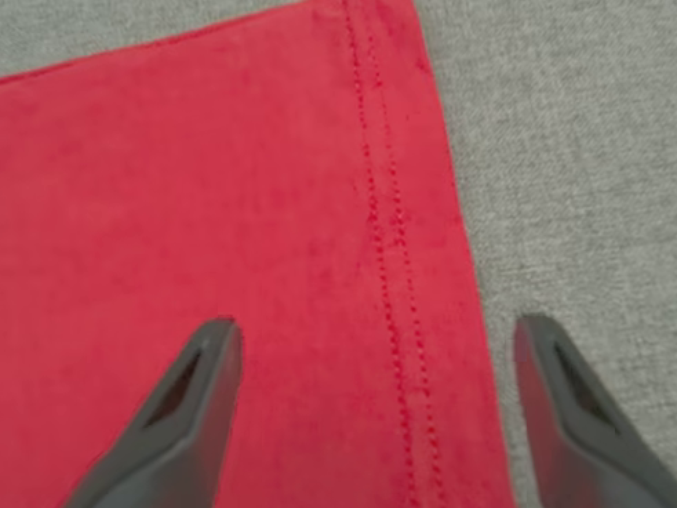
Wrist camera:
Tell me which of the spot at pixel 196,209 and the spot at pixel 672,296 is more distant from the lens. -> It would be the spot at pixel 196,209.
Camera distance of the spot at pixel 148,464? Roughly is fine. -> 8cm, roughly.
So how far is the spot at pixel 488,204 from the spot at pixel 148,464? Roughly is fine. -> They're about 9cm apart.
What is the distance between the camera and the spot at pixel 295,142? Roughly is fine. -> Around 15cm.
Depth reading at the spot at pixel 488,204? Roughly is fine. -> Approximately 14cm.
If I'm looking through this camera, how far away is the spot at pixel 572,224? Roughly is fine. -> About 14cm from the camera.
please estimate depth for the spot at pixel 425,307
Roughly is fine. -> Estimated at 13cm.
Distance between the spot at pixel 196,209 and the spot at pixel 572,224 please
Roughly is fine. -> Roughly 8cm.
